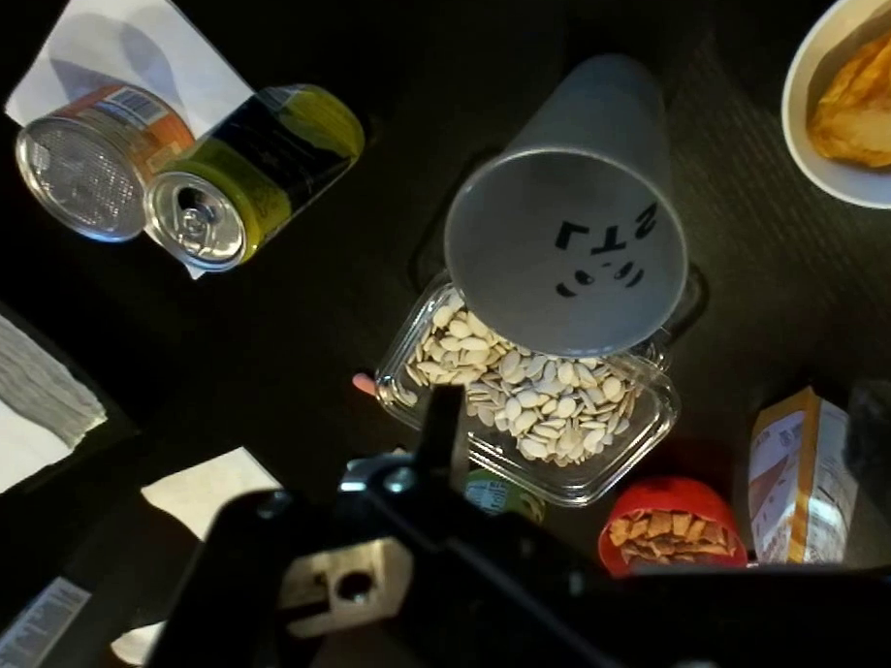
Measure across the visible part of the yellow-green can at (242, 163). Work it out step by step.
Real size ≈ 6.0 cm
Edge pixels: (212, 130), (292, 218)
Apparent size = √((292 − 212)² + (218 − 130)²) = 119 px
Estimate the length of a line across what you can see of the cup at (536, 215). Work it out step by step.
Real size ≈ 9.0 cm
Edge pixels: (445, 230), (671, 194)
Apparent size = √((671 − 445)² + (230 − 194)²) = 229 px
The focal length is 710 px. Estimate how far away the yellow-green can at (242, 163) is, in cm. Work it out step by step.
Distance = focal length × real size / apparent size = 710 × 6.0 / 119 = 35.8 cm
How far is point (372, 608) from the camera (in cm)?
11.6
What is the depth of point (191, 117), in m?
0.486
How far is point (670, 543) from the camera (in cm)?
59.2
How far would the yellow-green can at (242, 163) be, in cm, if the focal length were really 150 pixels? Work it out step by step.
Distance = focal length × real size / apparent size = 150 × 6.0 / 119 = 7.6 cm
